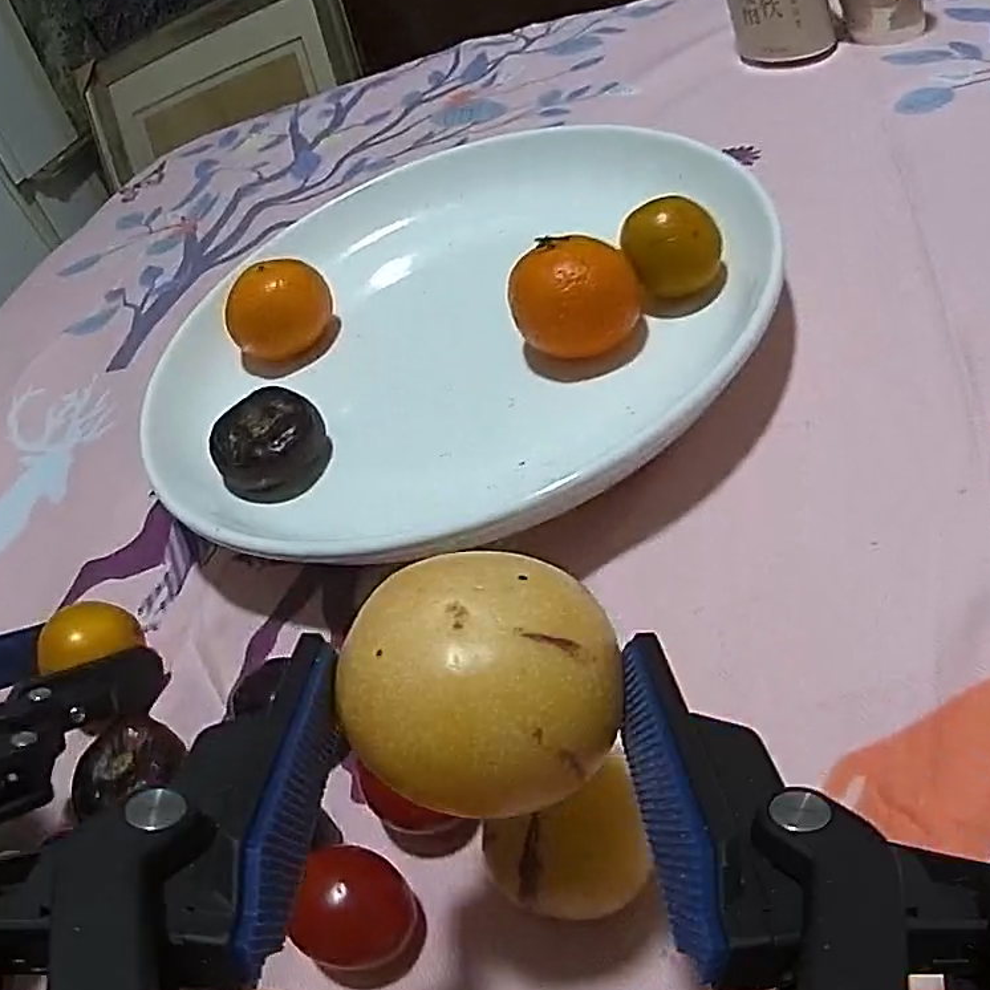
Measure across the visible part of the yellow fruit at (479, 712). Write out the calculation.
True size ≈ 4.0 cm
Edges: (469, 552), (487, 819)
Size in the image = √((487 - 469)² + (819 - 552)²) = 268 px
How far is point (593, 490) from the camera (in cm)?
22.4
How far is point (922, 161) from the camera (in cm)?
32.0
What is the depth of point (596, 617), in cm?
11.9
